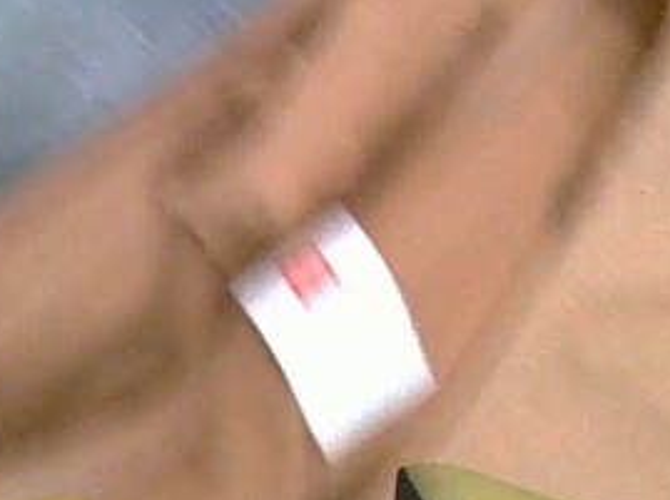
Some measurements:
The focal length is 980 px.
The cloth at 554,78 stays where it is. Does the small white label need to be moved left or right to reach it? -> Right
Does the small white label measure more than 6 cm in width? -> Nope
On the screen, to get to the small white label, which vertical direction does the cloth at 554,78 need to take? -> Down
